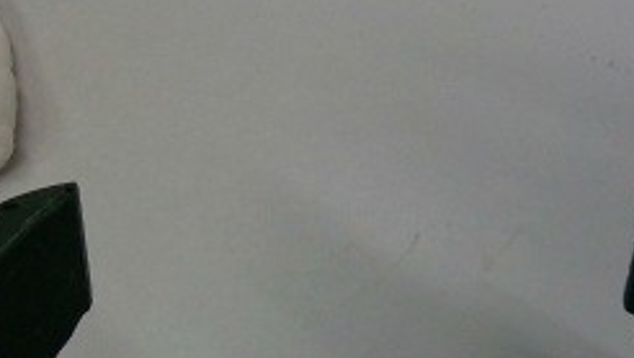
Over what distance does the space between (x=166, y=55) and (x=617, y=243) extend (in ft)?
0.519

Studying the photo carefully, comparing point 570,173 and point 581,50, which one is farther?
point 581,50

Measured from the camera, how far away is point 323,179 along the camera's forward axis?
162 mm

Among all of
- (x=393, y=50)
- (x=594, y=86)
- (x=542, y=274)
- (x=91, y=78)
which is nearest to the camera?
(x=542, y=274)

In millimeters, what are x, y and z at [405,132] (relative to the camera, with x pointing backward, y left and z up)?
(-165, -26, 14)

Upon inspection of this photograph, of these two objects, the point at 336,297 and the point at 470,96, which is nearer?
the point at 336,297

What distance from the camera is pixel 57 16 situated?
9.20 inches

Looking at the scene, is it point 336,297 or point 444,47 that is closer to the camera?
point 336,297

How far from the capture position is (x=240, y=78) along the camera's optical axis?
191mm

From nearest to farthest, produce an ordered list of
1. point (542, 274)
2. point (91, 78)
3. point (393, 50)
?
1. point (542, 274)
2. point (393, 50)
3. point (91, 78)

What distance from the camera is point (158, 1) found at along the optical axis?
0.741ft

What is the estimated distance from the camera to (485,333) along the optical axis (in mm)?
129

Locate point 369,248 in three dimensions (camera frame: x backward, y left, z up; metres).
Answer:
(-0.146, -0.014, -0.018)

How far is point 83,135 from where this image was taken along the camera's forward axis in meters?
0.190

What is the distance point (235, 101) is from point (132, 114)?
1.47 inches

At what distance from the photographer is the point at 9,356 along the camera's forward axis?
0.070 metres

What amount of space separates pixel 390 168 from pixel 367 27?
0.061 metres

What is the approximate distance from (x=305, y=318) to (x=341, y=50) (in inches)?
3.68

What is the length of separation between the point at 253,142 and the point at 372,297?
2.47 inches

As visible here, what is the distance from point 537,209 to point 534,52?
0.185 ft

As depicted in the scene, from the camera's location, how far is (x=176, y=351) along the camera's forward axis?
5.53 inches

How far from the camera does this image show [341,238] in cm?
15.0

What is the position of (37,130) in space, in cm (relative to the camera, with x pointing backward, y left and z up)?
(-19.6, 10.0, 1.8)
